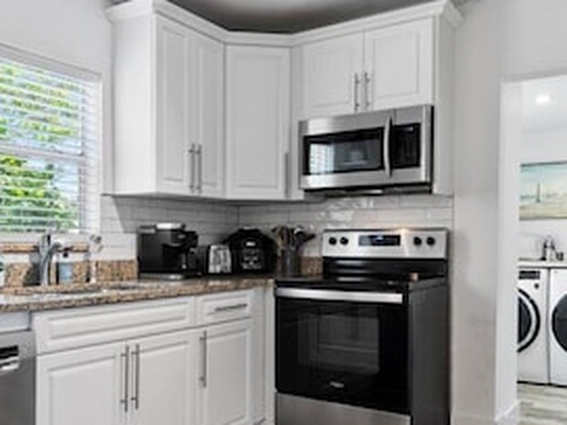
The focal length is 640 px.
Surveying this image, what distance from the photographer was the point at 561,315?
531cm

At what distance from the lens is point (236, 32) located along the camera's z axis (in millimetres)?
4091

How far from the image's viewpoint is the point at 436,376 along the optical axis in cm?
352

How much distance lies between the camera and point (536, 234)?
250 inches

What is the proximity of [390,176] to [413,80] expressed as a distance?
52cm

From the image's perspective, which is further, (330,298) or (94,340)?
(330,298)

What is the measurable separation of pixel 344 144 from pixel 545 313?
2.67 meters

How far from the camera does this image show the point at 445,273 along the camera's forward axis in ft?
12.2

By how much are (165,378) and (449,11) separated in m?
2.43

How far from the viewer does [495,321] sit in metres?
3.58

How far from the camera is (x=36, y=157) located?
3061 mm

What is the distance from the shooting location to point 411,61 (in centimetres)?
357

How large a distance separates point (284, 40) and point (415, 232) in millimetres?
1364

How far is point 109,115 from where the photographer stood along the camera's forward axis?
344 cm

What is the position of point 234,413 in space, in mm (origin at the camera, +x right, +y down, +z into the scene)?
(-260, 1042, 3255)

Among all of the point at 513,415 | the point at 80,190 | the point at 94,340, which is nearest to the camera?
the point at 94,340

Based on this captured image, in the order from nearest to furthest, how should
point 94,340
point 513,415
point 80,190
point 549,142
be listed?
point 94,340
point 80,190
point 513,415
point 549,142

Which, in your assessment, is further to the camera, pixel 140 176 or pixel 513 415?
pixel 513 415

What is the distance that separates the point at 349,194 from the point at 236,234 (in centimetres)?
75

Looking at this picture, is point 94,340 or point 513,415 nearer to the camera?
point 94,340

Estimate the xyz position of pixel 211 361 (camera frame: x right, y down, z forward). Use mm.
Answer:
(-360, 735, 3098)

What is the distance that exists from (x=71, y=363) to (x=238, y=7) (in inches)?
93.4

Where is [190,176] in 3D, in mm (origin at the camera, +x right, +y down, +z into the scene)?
(-523, -197, 3533)
